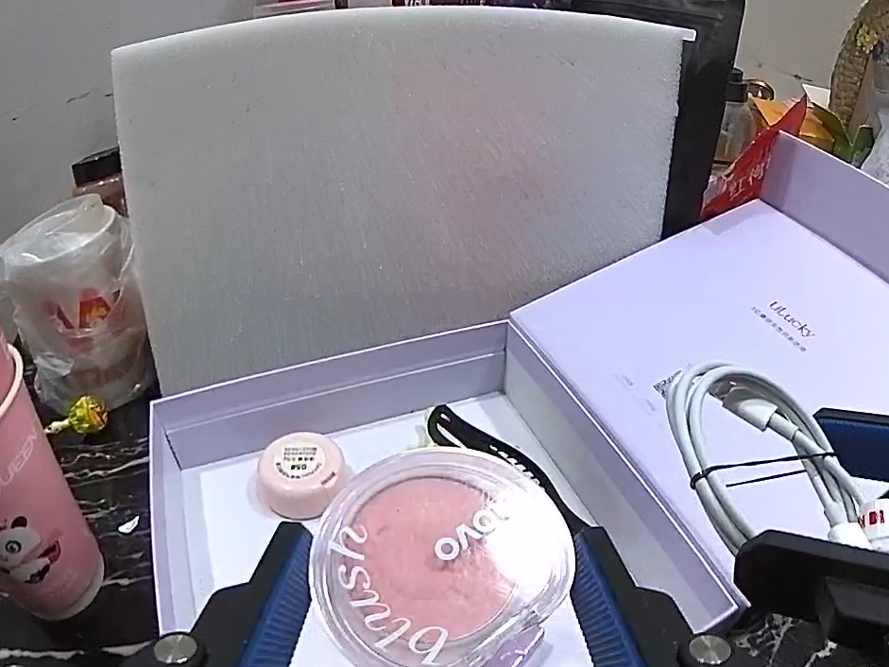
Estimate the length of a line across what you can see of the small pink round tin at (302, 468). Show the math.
Real size ≈ 5.2 cm
Endpoints: (269, 509), (328, 437)
Apparent size = √((328 − 269)² + (509 − 437)²) = 93 px
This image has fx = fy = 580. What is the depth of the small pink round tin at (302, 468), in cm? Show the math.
Distance from the camera = focal length × real size / apparent size = 580 × 5.2 / 93 = 32.4 cm
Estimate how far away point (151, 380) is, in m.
0.394
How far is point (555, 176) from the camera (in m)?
0.329
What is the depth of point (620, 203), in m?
0.346
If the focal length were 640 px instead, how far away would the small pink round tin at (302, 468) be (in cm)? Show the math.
Distance from the camera = focal length × real size / apparent size = 640 × 5.2 / 93 = 35.8 cm
